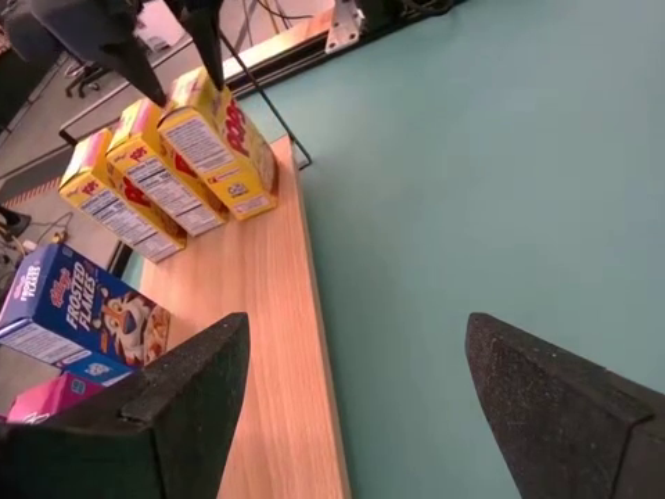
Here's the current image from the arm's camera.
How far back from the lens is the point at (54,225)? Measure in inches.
Roughly 119.1 in from the viewpoint.
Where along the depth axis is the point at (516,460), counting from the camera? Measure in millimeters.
Somewhere near 86 mm.
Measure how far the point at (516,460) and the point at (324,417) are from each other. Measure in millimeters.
About 210 mm apart.
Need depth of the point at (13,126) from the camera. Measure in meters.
That's 4.962 m.
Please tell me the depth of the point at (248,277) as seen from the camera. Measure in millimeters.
Its depth is about 389 mm.
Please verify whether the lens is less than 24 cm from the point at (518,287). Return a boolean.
False
